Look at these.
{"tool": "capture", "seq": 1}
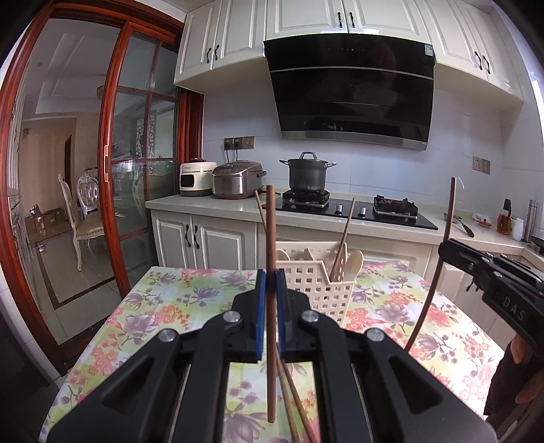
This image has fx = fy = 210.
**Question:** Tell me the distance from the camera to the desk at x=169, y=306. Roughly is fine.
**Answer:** 390mm

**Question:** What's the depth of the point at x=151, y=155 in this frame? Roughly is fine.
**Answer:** 1305mm

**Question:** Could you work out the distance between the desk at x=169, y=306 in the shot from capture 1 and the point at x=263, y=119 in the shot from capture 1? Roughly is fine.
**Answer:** 1329mm

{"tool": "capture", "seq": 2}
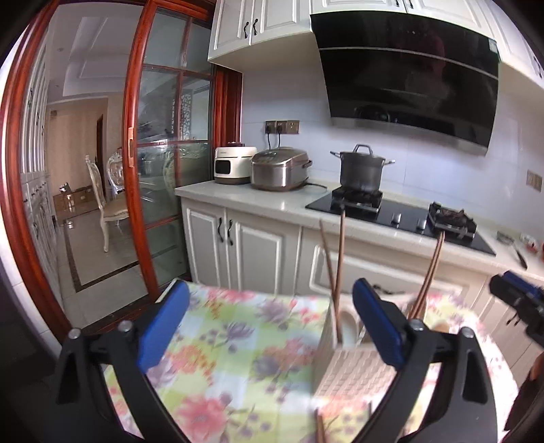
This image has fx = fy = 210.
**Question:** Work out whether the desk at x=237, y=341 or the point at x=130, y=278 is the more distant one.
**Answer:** the point at x=130, y=278

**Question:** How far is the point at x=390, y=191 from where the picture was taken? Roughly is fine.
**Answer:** 1039mm

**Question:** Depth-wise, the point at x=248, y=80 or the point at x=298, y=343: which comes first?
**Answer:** the point at x=298, y=343

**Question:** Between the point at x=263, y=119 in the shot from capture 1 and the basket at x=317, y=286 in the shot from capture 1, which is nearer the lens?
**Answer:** the basket at x=317, y=286 in the shot from capture 1

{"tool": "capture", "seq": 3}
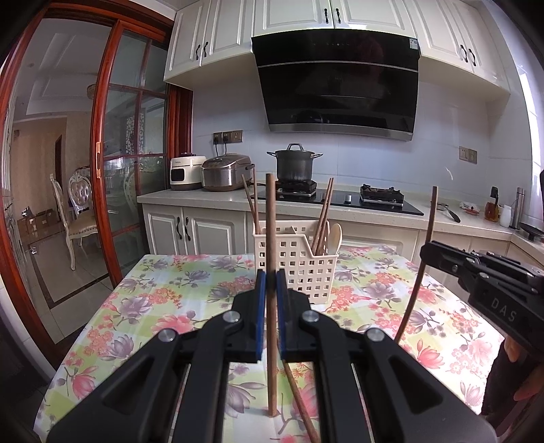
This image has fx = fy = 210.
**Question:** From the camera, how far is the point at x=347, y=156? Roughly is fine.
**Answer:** 1228mm

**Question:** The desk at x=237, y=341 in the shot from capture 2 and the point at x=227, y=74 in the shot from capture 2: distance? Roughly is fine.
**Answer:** 1675mm

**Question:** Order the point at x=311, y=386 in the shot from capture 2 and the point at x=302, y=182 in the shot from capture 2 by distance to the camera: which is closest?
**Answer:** the point at x=311, y=386 in the shot from capture 2

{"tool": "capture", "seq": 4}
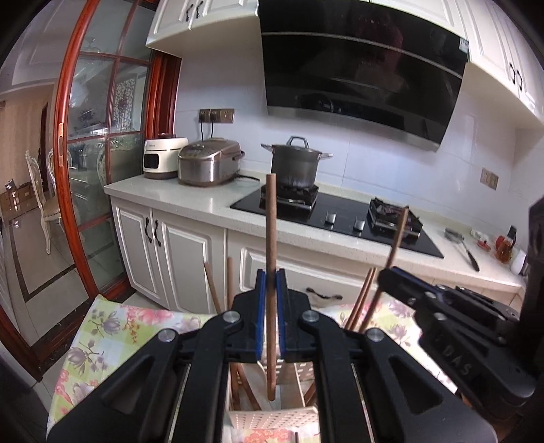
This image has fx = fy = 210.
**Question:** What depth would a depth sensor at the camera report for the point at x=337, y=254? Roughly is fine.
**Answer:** 586mm

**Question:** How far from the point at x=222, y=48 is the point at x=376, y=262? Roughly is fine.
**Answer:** 1410mm

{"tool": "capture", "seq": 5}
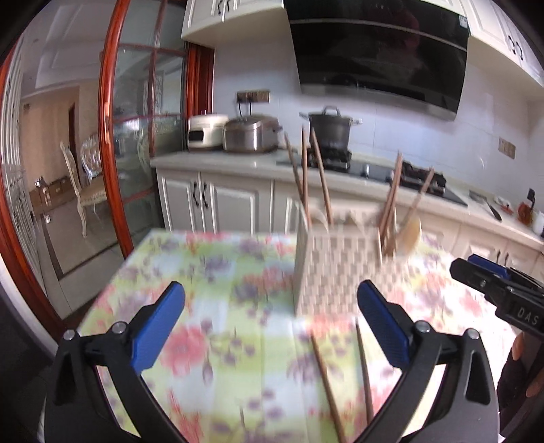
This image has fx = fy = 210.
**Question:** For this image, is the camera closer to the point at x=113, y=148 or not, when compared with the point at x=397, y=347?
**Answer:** nope

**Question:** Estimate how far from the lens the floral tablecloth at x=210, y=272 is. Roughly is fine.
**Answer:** 366mm

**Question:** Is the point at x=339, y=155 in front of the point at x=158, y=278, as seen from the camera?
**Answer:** nope

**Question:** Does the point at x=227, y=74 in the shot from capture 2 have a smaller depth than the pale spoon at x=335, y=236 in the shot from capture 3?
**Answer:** nope

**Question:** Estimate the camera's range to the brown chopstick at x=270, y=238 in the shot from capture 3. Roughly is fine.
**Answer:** 131mm

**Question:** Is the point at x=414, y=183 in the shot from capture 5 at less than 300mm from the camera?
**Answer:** nope

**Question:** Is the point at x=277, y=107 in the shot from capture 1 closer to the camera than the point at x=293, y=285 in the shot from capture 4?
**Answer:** nope

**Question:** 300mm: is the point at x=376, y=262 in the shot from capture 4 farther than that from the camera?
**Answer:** yep

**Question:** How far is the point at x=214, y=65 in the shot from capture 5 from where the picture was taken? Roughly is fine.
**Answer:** 1232mm

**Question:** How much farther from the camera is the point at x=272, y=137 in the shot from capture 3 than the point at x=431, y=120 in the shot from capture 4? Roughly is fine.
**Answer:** 693mm

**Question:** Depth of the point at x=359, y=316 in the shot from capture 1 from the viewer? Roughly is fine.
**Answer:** 380mm

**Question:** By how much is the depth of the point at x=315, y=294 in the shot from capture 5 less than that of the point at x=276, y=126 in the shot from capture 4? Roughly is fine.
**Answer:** 816mm

